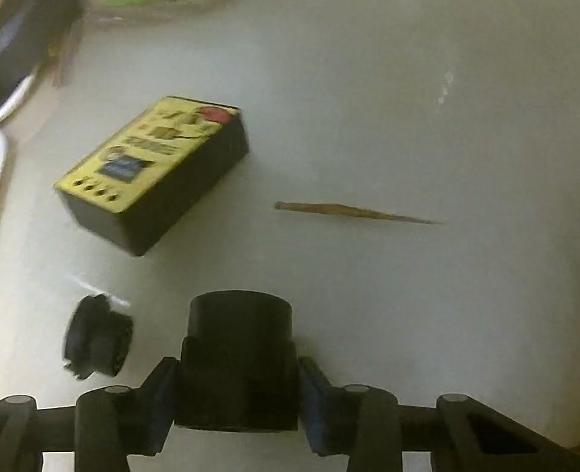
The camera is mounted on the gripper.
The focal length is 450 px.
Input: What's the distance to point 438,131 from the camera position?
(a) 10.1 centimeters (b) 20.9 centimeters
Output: b
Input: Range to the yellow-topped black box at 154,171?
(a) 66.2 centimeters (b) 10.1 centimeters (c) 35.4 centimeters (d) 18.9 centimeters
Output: d
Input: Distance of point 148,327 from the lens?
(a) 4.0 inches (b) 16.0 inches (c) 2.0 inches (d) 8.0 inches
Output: d
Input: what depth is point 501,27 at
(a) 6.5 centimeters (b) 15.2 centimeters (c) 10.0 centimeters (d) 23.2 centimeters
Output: d
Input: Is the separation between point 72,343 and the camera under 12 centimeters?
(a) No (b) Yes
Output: a
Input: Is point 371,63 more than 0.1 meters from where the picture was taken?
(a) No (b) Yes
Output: b
